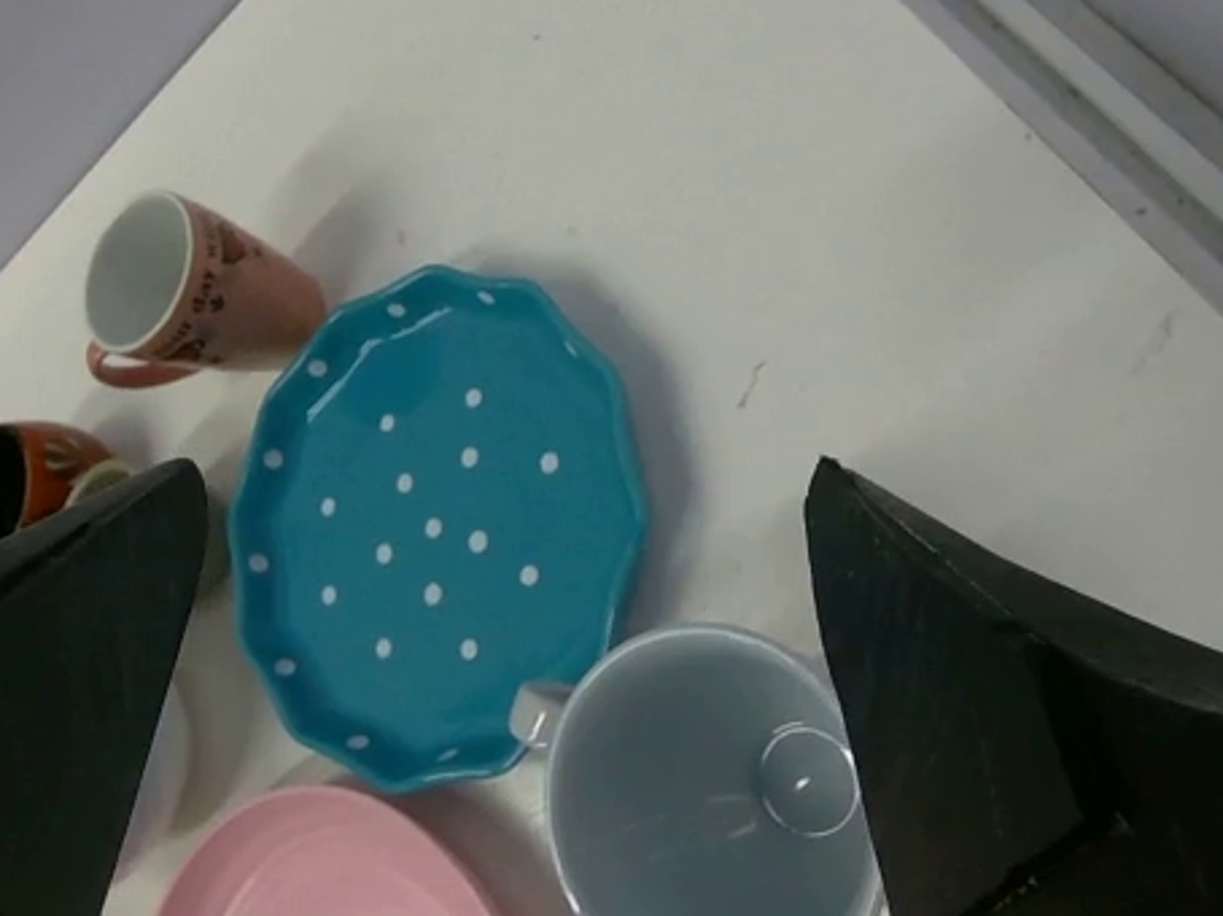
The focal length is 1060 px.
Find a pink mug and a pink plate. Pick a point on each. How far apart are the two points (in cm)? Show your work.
Pink mug: at (189, 292), depth: about 40.8 cm
Pink plate: at (321, 906), depth: about 40.2 cm
Gap in the image plane: about 24.1 cm
Depth gap = 40.8 - 40.2 = 0.6 cm
Straight-line distance = sqrt(gap in the image plane^2 + depth gap^2) = sqrt(24.1^2 + 0.6^2) = 24.1 cm
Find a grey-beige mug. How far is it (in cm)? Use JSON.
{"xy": [707, 817], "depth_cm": 28.8}
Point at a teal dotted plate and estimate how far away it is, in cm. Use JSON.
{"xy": [443, 515], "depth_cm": 41.1}
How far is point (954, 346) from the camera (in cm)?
33.2
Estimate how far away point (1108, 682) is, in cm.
7.4
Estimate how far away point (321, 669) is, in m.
0.42
